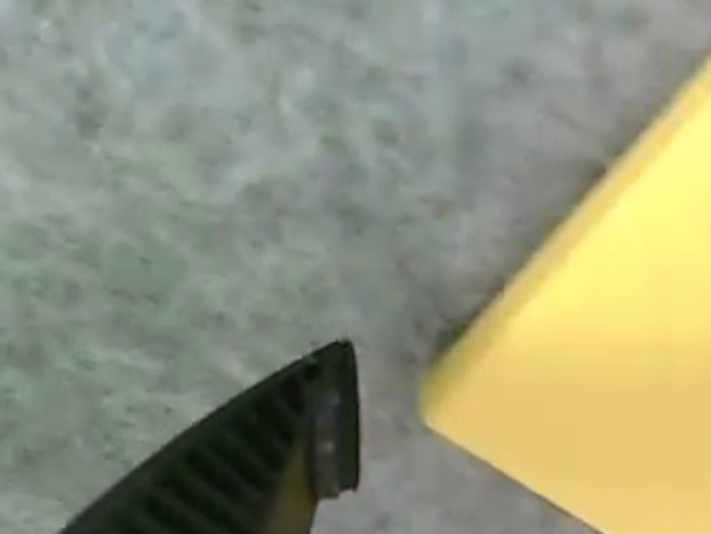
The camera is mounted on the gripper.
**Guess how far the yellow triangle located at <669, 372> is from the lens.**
12.4 cm

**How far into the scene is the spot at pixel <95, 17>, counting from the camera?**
11.7 cm

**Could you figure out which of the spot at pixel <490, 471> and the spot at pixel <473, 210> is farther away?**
the spot at pixel <490, 471>

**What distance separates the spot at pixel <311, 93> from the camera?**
11.9 cm

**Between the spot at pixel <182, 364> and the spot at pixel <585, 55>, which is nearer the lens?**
the spot at pixel <585, 55>

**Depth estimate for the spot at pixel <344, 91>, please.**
11.9 cm

